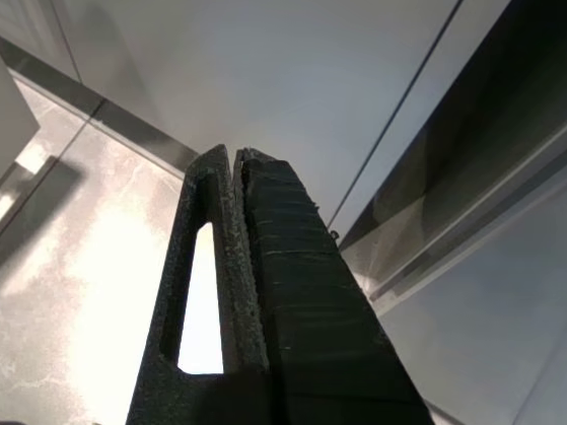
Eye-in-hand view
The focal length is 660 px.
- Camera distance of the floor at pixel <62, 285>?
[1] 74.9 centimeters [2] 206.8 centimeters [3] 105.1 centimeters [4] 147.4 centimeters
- 1
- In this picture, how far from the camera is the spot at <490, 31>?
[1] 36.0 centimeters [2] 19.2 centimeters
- 1
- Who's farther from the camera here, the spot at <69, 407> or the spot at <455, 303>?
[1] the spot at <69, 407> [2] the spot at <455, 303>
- 1
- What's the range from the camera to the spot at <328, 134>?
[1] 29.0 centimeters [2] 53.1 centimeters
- 2
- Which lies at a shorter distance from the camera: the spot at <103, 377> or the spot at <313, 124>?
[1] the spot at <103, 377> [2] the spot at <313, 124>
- 2
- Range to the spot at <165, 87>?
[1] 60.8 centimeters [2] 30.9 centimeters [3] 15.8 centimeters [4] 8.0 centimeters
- 1
